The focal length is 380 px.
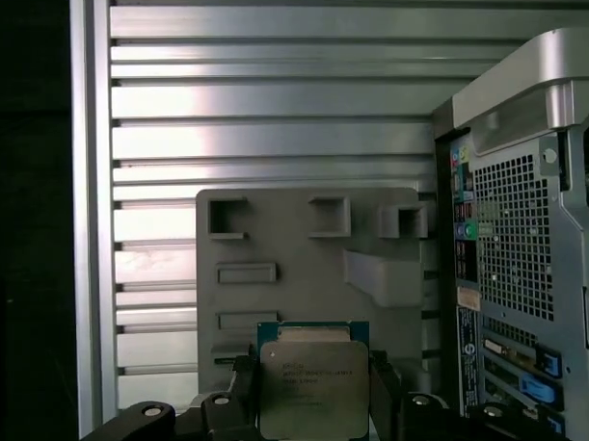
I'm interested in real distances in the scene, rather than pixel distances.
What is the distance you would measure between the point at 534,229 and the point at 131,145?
0.348 m

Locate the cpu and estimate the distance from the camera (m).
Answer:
(312, 388), 0.148 m

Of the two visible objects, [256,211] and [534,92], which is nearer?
[534,92]

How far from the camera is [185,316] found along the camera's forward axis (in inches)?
14.48

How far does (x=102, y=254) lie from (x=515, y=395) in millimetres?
375

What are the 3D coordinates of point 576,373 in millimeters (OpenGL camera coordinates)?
(167, -90, -226)

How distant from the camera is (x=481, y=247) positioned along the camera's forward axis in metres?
0.325

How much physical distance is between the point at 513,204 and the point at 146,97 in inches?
13.24

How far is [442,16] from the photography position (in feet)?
1.291

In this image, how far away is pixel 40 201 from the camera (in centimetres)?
116.1

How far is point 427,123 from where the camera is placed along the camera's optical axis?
0.390 meters

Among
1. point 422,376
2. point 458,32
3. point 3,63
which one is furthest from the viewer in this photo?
point 3,63

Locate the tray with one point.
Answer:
(273, 235)

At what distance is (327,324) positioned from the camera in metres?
0.167

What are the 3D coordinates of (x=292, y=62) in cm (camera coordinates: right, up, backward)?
(-0.2, 15.9, -38.2)

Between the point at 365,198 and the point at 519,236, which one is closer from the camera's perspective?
the point at 519,236

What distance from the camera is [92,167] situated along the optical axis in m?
0.365

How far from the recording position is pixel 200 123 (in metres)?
0.375

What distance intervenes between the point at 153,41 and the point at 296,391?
0.359 metres
